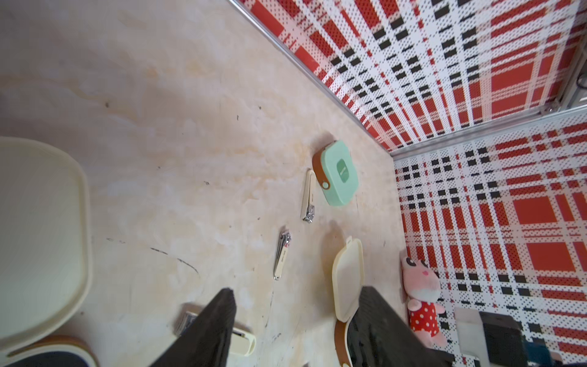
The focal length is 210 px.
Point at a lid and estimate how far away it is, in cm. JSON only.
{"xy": [351, 254], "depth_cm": 39.5}
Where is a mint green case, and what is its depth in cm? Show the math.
Location: (337, 164)
Opposite edges: (338, 140), (340, 205)
Size in pixels = sqrt((340 - 338)**2 + (205 - 140)**2) = 65 px
Physical size ~ 12.2 cm
Depth = focal length * physical size / size in pixels = 210 * 12.2 / 65 = 39.4 cm
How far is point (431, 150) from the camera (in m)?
0.78
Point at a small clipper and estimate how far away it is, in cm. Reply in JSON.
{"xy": [284, 237], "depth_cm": 27.7}
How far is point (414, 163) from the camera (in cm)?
81.2
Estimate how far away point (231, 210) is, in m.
0.24
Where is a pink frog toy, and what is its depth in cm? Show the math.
Location: (420, 279)
Opposite edges: (407, 304), (437, 300)
Size in pixels = sqrt((437 - 407)**2 + (304 - 300)**2) = 30 px
Physical size ~ 8.0 cm
Depth = focal length * physical size / size in pixels = 210 * 8.0 / 30 = 56.0 cm
